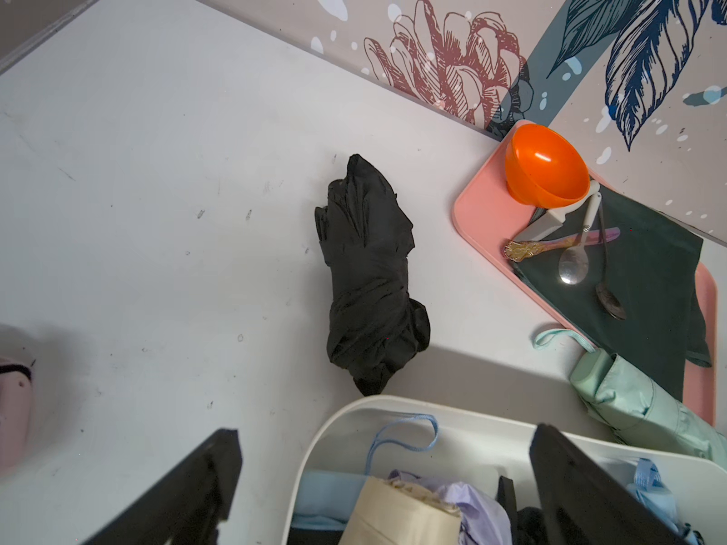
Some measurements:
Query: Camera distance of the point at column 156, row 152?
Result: It's roughly 30.4cm from the lens.
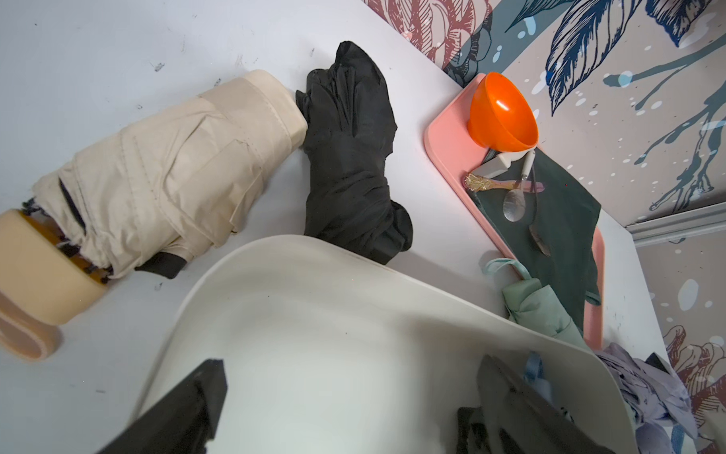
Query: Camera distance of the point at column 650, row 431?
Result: It's roughly 35.2cm from the lens.
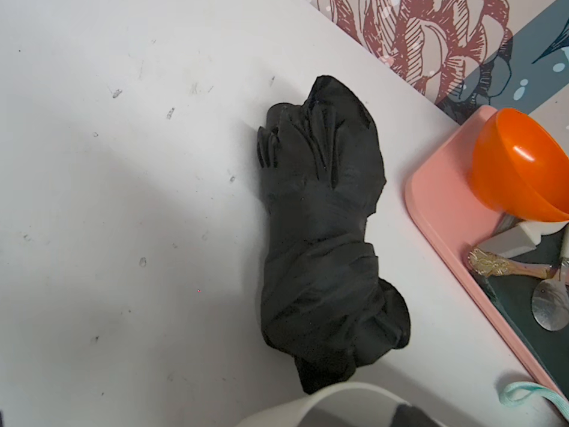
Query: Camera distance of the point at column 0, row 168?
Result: It's roughly 19.4cm from the lens.
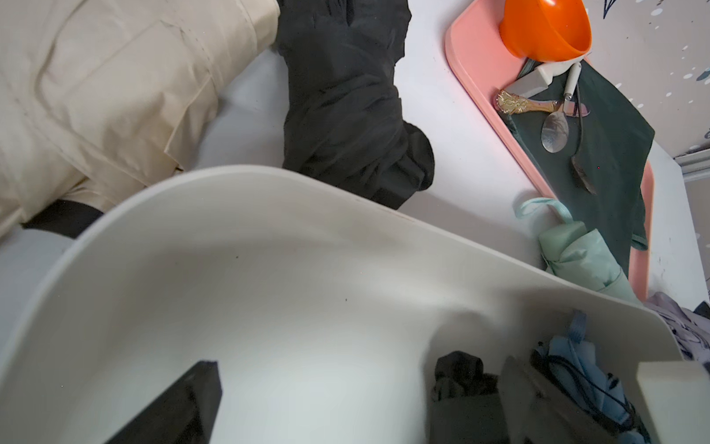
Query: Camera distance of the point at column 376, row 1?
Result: It's roughly 15.4cm from the lens.
